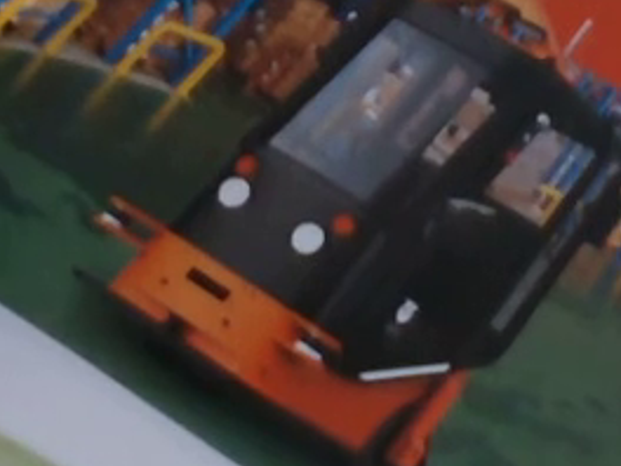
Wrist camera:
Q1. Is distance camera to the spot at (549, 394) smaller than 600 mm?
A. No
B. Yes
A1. B. Yes

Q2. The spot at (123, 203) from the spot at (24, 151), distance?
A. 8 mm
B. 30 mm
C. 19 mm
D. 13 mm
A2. B. 30 mm

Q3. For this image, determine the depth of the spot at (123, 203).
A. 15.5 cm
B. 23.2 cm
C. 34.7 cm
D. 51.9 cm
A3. C. 34.7 cm

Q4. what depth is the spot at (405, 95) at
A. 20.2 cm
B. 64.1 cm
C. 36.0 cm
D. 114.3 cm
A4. C. 36.0 cm

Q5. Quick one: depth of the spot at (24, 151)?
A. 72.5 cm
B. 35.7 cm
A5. B. 35.7 cm

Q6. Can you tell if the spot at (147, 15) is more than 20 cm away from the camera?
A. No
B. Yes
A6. B. Yes

